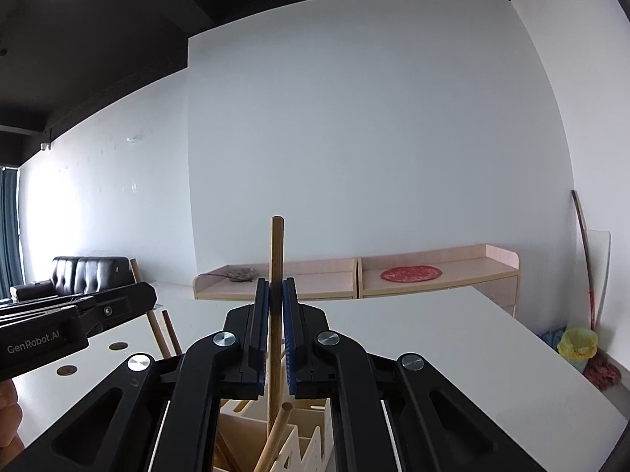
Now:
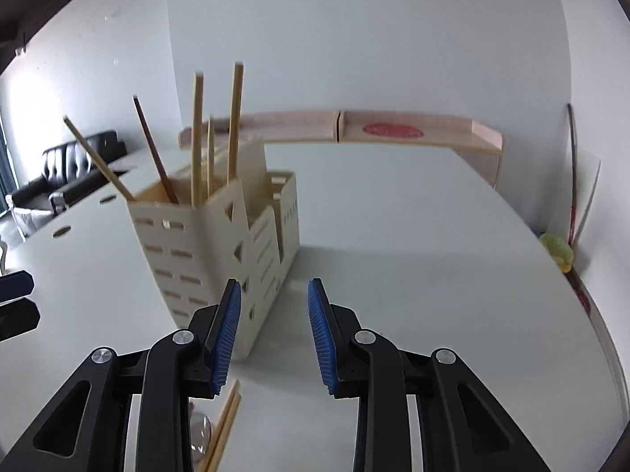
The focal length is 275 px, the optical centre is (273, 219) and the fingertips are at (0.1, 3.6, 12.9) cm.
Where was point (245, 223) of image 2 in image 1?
[298, 459]
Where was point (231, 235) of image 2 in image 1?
out of view
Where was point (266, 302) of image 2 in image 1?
out of view
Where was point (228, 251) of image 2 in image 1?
out of view
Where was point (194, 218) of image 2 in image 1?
out of view
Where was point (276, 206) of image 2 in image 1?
[321, 428]
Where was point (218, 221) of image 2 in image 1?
out of view
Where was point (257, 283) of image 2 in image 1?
out of view
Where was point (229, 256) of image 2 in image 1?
out of view
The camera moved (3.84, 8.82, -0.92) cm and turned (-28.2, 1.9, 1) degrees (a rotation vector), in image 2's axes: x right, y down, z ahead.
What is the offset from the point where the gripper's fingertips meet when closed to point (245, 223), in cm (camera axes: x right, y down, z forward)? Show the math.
In image 1: (298, 459)
Lens distortion: too large to triangulate
Depth ≈ 23.5 cm
Right of the camera = (x − centre x) × depth / focal length = (245 − 273) × 23.5 / 275 = -2.4 cm
Down from the camera = (y − centre y) × depth / focal length = (223 − 219) × 23.5 / 275 = 0.3 cm
From the fingertips = (right, down, depth) − fingertips = (-2.4, 0.3, 23.5) − (0.1, 3.6, 12.9) = (-2.5, -3.3, 10.6) cm
Is that point where the fingertips would close? no
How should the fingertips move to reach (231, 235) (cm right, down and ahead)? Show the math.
In image 1: out of view, so can't triangulate
Depth ≈ 21.3 cm
Right of the camera = (x − centre x) × depth / focal length = (231 − 273) × 21.3 / 275 = -3.3 cm
Down from the camera = (y − centre y) × depth / focal length = (235 − 219) × 21.3 / 275 = 1.2 cm
From the fingertips = (right, down, depth) − fingertips = (-3.3, 1.2, 21.3) − (0.1, 3.6, 12.9) = (-3.4, -2.4, 8.4) cm
Is that point where the fingertips would close? no
